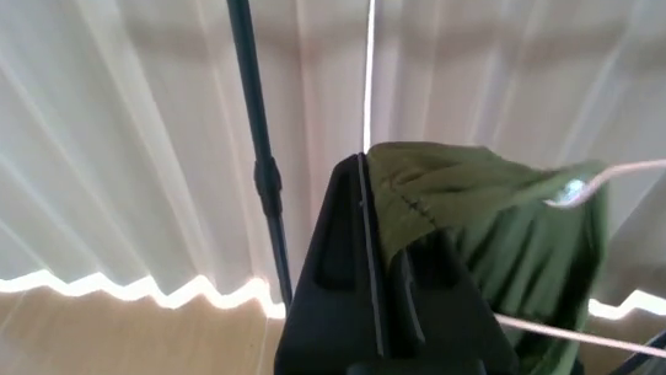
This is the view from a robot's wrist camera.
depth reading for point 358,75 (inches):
26.6
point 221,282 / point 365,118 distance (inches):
28.2
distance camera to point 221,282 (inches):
46.7
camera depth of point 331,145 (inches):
32.0
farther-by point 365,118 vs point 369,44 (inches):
3.9
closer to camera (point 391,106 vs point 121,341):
point 391,106
